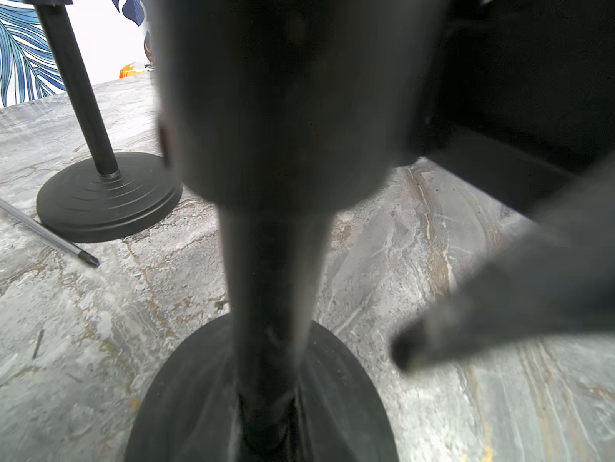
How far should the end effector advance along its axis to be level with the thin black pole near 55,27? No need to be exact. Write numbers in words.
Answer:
twelve centimetres
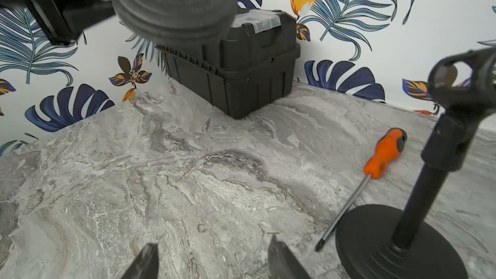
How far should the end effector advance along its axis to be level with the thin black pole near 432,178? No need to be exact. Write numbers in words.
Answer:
nine centimetres
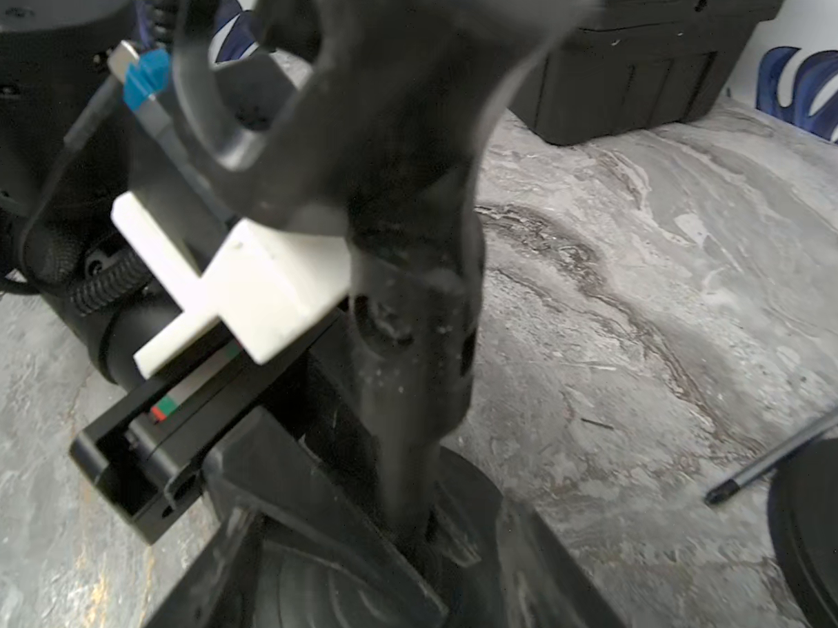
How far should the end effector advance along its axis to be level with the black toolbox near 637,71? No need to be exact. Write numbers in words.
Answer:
thirty-six centimetres
